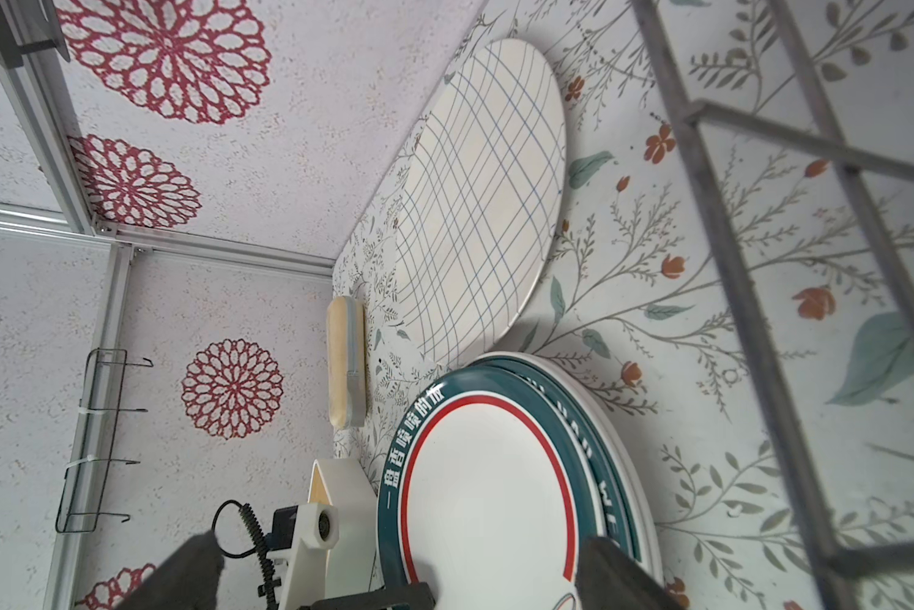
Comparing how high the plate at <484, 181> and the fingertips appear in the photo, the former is higher.
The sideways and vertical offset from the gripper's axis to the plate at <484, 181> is 6.8 cm to the right and 3.7 cm up.
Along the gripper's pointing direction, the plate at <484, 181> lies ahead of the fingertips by 30.2 cm.
